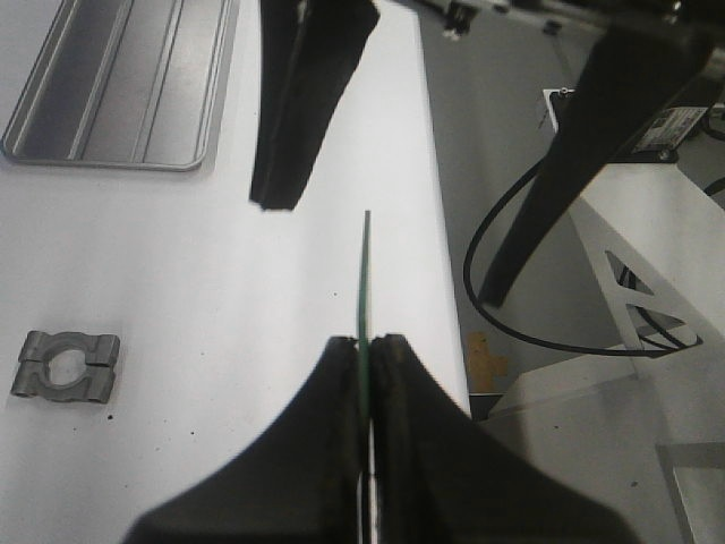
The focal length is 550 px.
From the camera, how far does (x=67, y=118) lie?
437mm

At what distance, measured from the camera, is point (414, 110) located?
485 mm

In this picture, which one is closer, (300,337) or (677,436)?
(300,337)

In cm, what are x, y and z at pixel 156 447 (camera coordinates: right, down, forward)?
(-11.7, 11.4, 31.8)

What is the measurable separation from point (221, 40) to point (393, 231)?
0.247 metres

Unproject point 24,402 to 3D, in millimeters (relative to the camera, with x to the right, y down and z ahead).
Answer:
(-196, 90, 323)

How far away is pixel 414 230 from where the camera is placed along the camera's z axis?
417 millimetres

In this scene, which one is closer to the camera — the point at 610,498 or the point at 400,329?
the point at 400,329

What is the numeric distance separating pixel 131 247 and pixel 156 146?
9.1cm

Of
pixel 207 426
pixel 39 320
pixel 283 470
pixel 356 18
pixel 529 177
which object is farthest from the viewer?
pixel 529 177

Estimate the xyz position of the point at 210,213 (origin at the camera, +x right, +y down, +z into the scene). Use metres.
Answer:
(-0.112, -0.024, 0.406)

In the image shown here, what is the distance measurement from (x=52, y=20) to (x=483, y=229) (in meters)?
0.411

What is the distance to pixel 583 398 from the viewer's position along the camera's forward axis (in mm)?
695

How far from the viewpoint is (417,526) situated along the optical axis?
0.065 m

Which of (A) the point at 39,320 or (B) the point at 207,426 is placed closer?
(B) the point at 207,426

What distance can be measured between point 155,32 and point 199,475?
0.382 meters

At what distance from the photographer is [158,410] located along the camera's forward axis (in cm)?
32.9

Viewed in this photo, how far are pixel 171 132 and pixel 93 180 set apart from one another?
0.070m

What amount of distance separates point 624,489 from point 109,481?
0.529 meters

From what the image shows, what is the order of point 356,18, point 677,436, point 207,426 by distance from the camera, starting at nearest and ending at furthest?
point 356,18, point 207,426, point 677,436

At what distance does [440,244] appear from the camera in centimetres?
41.3

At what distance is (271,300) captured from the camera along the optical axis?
374 millimetres

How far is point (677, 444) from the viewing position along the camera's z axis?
56.0 centimetres
